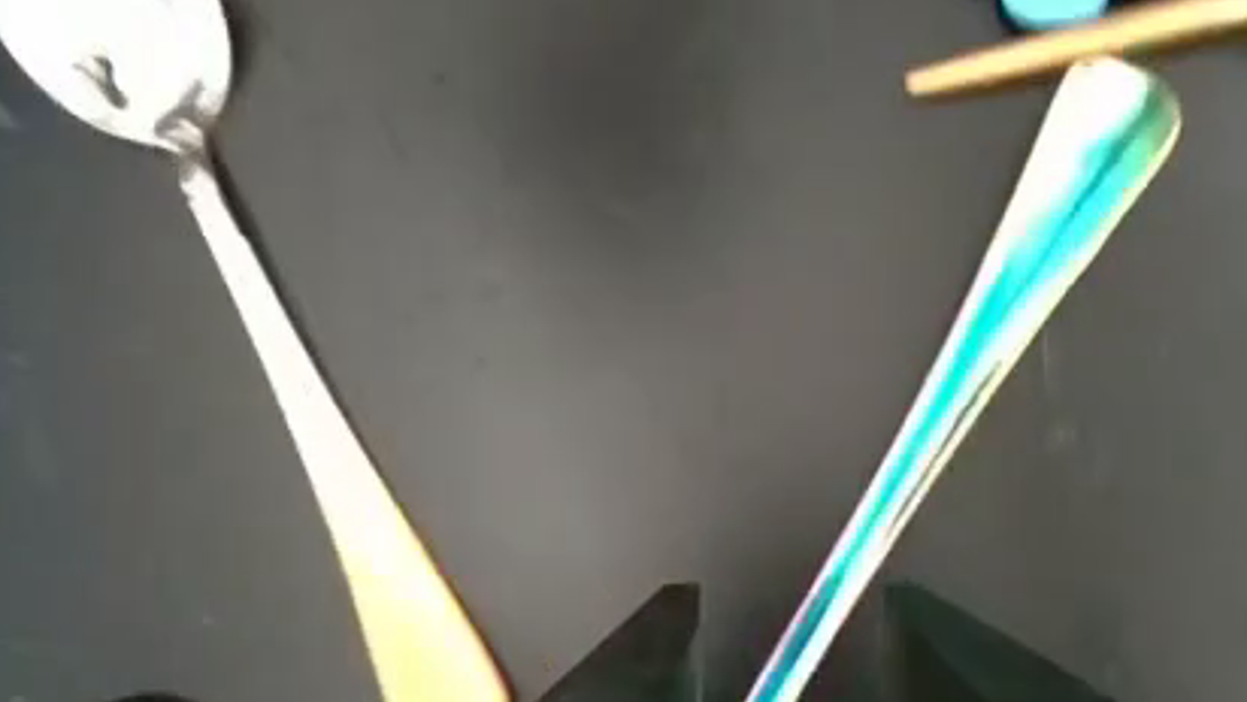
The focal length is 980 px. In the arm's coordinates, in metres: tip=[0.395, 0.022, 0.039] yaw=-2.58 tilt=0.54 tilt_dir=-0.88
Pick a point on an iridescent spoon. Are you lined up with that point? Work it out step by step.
Iridescent spoon: at (1106, 137)
Where the gripper would land: (784, 626)
Gap right in the image ≈ 0.053 m
Gap up in the image ≈ 0.077 m
Image right, in the arm's axes = (cos(yaw), sin(yaw)) = (cos(-2.58), sin(-2.58)) = (-0.846, -0.533)
Image up, in the arm's axes = (-sin(yaw), cos(yaw)) = (0.533, -0.846)
Move = gap right · image right + gap up · image up = 0.053 · (-0.846, -0.533) + 0.077 · (0.533, -0.846) = (-0.004, -0.093) m
New position = tip + move = (0.395, 0.022) + (-0.004, -0.093) = (0.391, -0.071) m
Distance to move = √((-0.004)² + (-0.093)²) = 0.093 m
Lined up (within 0.02 m)? 0.093 ≥ 0.02, so no
